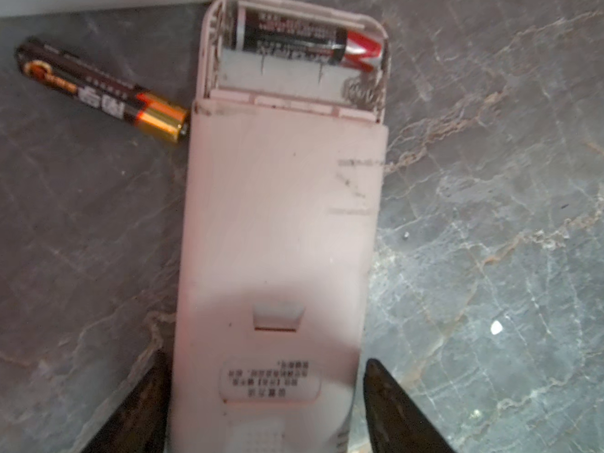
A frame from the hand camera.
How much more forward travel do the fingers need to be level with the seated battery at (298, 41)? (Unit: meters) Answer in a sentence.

Counting only the direction the gripper points, the seated battery at (298, 41) is ahead of the jaw tips by 0.029 m.

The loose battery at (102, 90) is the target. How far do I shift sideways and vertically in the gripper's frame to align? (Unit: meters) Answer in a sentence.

The in-plane displacement from the gripper axis to the loose battery at (102, 90) amounts to 0.042 m left and 0.075 m up.

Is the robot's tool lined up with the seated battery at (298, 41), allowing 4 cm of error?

no

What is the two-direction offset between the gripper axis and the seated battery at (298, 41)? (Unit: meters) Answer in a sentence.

To center the seated battery at (298, 41) on the tool axis, the gripper moves 0.010 m right and 0.086 m up.

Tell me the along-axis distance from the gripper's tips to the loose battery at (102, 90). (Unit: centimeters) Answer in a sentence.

The forward distance from the fingertips along the gripper's axis to the loose battery at (102, 90) is 2.5 cm.

